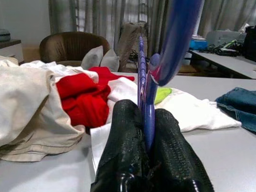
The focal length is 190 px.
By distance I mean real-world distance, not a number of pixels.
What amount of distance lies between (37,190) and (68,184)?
0.042 metres

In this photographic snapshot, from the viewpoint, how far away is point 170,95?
20.15 inches

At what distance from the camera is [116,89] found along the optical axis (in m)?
0.433

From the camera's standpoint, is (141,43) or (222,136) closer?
(141,43)

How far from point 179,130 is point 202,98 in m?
0.582

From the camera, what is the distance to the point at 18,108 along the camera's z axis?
296 mm

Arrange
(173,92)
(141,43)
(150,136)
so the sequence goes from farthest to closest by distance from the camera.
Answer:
1. (173,92)
2. (141,43)
3. (150,136)

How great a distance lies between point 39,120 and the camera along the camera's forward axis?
1.096 feet

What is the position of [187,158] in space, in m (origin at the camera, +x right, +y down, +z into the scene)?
(0.019, 0.020, 0.061)

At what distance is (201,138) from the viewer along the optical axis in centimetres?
41.2

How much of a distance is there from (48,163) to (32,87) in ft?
0.428

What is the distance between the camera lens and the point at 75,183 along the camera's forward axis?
11.41 inches

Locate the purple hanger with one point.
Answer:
[180, 15]

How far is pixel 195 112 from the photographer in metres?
0.460

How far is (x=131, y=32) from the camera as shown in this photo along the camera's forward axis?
1419 millimetres

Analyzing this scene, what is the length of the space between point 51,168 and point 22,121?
91 millimetres

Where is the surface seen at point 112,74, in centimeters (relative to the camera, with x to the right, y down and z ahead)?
(-6.1, -8.0, 71.7)

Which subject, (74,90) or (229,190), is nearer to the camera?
(229,190)
